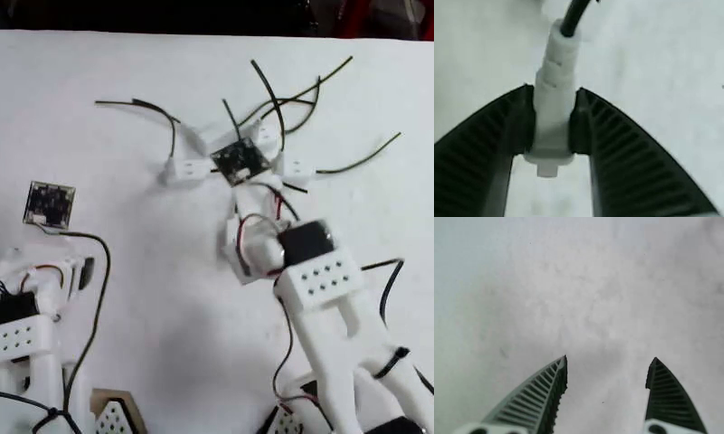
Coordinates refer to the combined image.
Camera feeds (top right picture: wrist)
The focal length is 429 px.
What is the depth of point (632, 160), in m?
0.099
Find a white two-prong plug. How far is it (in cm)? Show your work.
Position in the image: (550, 129)
Opposite edges: (533, 94), (575, 101)
Span in the image = sqrt((575 - 533)^2 + (101 - 94)^2) = 43 px
Actual span ≈ 1.2 cm
Distance = focal length * actual span / span in the image = 429 * 1.2 / 43 = 12.0 cm
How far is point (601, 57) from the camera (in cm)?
19.6
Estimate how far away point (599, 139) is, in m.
0.109
